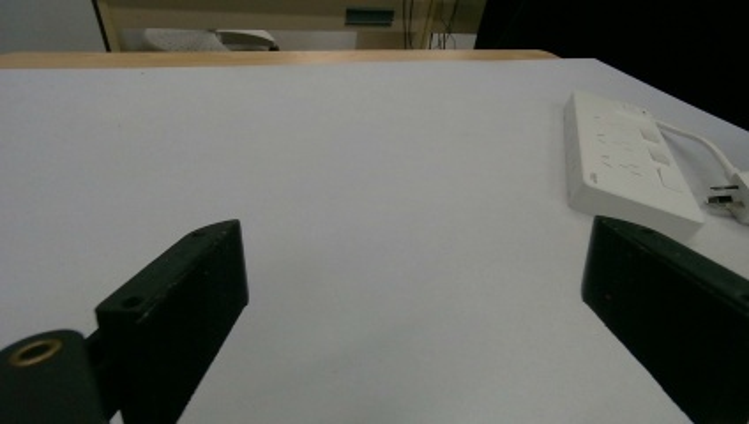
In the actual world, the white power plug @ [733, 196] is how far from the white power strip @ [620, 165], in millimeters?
112mm
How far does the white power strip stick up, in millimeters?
25mm
